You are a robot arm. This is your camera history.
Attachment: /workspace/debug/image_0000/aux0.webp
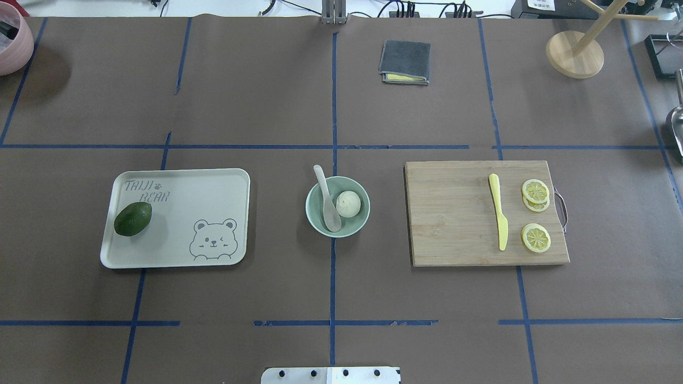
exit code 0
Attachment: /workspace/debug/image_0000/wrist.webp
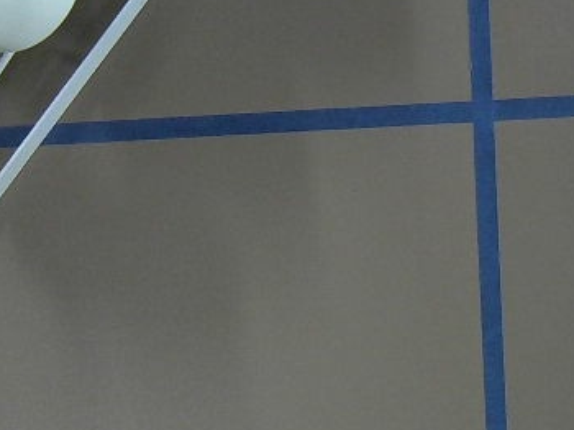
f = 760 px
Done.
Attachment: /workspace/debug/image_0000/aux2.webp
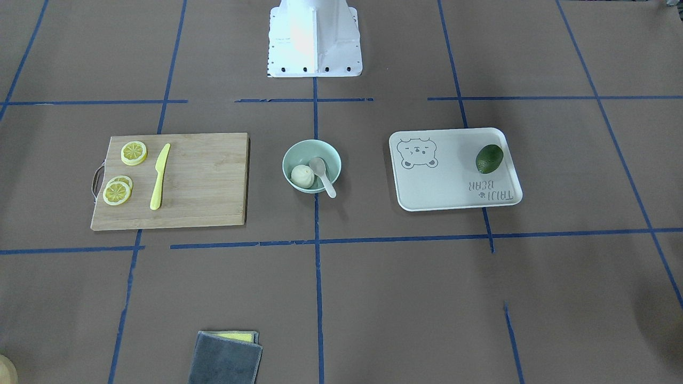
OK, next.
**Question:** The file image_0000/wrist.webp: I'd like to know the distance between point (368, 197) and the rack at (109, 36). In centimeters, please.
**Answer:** 14.0

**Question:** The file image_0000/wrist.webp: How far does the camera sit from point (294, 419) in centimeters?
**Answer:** 36.2

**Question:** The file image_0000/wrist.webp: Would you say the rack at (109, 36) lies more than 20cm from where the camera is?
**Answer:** yes

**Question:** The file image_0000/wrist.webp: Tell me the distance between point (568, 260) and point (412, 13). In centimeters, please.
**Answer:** 13.6

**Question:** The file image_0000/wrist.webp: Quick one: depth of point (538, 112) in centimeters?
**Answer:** 35.0

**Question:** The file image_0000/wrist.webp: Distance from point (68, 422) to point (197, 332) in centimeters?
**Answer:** 7.7

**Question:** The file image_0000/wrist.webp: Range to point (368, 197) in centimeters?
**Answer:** 35.9

